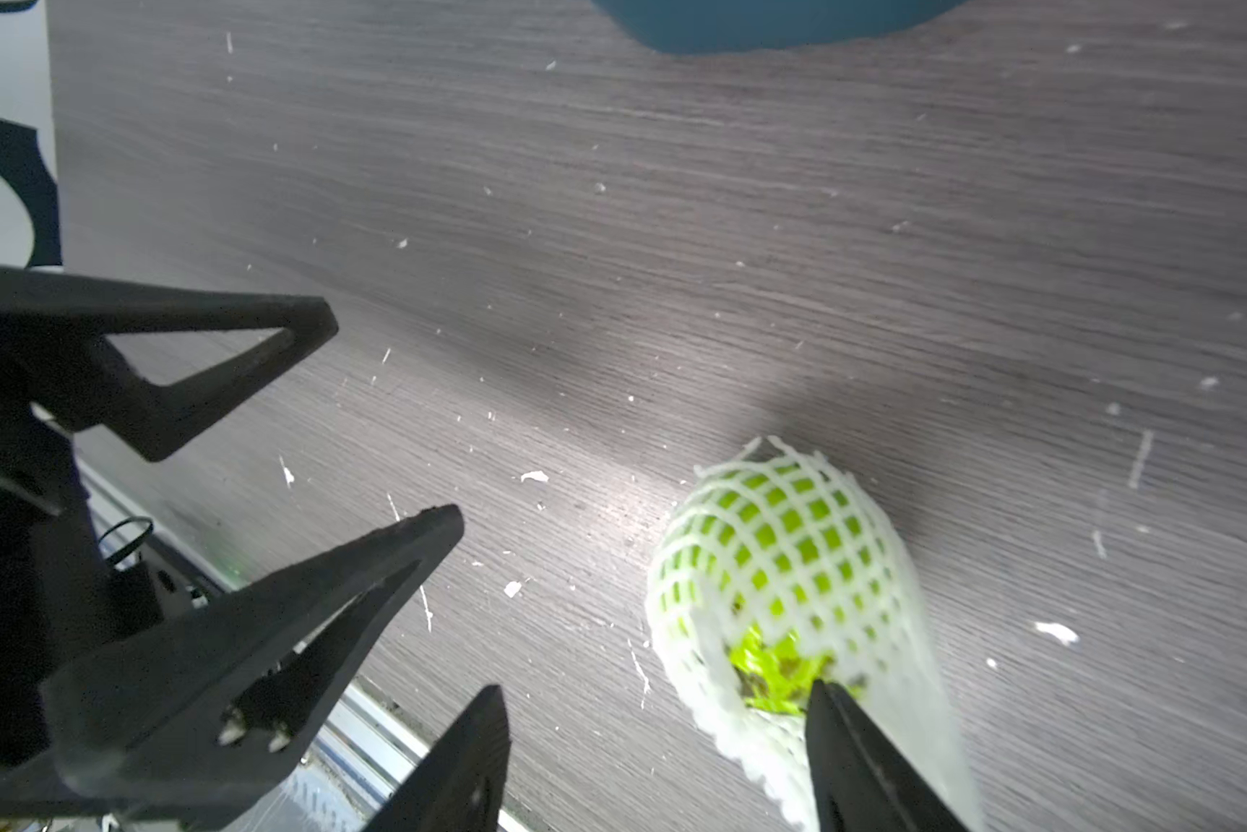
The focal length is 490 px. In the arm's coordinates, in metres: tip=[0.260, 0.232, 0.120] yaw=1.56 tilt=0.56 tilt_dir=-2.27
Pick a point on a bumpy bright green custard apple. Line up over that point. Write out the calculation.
Bumpy bright green custard apple: at (782, 597)
Going straight down, the gripper lands at: (733, 615)
Gap right in the picture ≈ 0.011 m
Gap up in the picture ≈ 0.004 m
Picture right, in the arm's axes = (cos(yaw), sin(yaw)) = (cos(1.56), sin(1.56)) = (0.011, 1.000)
Picture up, in the arm's axes = (-sin(yaw), cos(yaw)) = (-1.000, 0.011)
Move = gap right · picture right + gap up · picture up = 0.011 · (0.011, 1.000) + 0.004 · (-1.000, 0.011) = (-0.004, 0.011) m
Target = tip + move = (0.260, 0.232) + (-0.004, 0.011) = (0.256, 0.243) m
Length of the move = √((-0.004)² + 0.011²) = 0.012 m
Lined up before moving (within 0.02 m)? 0.012 < 0.02, so yes
